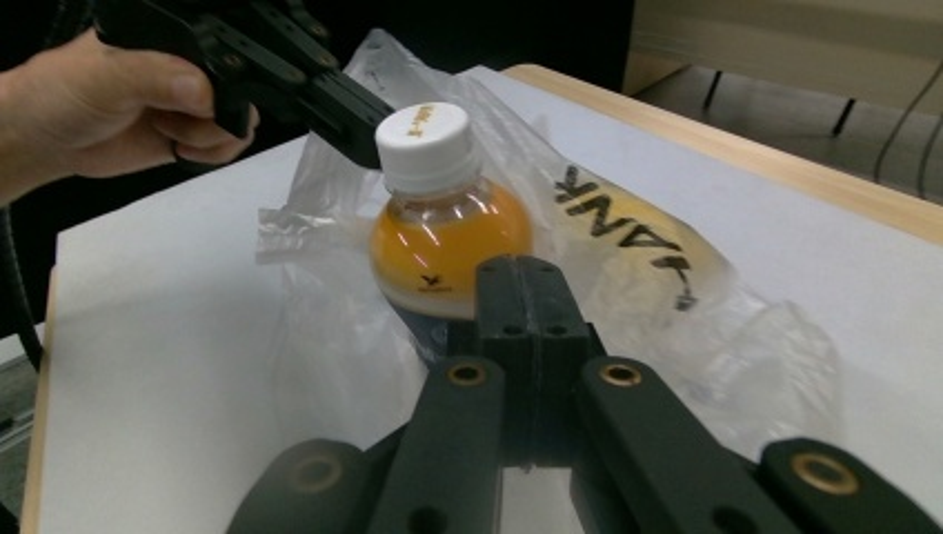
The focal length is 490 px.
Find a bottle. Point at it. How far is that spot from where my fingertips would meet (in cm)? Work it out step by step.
Where the fingertips would meet: at (509, 294), depth ≈ 11.2 cm
Bottle: at (452, 221), depth ≈ 15.5 cm
Forward = object depth − fingertip depth = 15.5 − 11.2 = 4.3 cm
Right of the fingertips ≈ -1.5 cm
Down from the fingertips ≈ -2.1 cm
Total distance = √(forward² + right² + down²) = √(4.3² + (-1.5)² + (-2.1)²) = 5.0 cm
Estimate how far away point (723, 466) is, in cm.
5.2
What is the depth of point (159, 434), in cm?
27.8
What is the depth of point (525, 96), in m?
0.546
